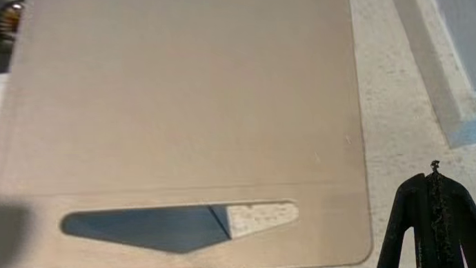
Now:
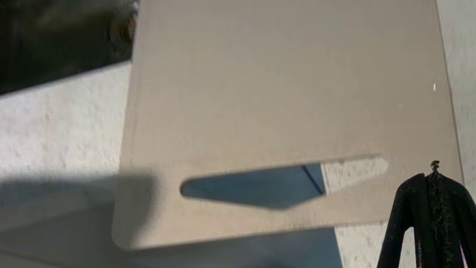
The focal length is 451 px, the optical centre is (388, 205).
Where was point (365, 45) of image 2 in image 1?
[282, 88]
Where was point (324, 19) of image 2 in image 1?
[240, 56]
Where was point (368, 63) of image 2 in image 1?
[284, 106]
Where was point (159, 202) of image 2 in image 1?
[32, 238]
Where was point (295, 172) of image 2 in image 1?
[198, 212]
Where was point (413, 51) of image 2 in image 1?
[329, 99]
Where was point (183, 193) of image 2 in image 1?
[63, 229]
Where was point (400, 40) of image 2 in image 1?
[317, 87]
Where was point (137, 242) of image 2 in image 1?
out of view
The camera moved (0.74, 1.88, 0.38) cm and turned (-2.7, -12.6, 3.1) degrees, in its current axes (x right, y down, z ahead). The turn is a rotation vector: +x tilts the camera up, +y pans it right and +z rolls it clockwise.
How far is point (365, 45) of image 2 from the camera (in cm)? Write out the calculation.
Same point in image 1: (282, 88)
Lens distortion: small
Corrected for the turn = (282, 88) rotated by (2.7, 12.6, -3.1) degrees = (376, 72)
Shift in y = 72 - 45 = 27 px
Pixels from centre = 72 - 205 = -133 px
Depth = (focal length * move down - pixels from centre * move ahead) / shift = (451 * 1.88 - (-133) * 0.38) / 27 = (847.88 - (-50.54)) / 27 = 898.42 / 27 = 33.3 cm
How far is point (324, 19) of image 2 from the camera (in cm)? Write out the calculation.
Same point in image 1: (240, 56)
Lens distortion: small
Corrected for the turn = (240, 56) rotated by (2.7, 12.6, -3.1) degrees = (335, 45)
Shift in y = 45 - 19 = 26 px
Pixels from centre = 45 - 205 = -160 px
Depth = (focal length * move down - pixels from centre * move ahead) / shift = (451 * 1.88 - (-160) * 0.38) / 26 = (847.88 - (-60.8)) / 26 = 908.68 / 26 = 34.9 cm
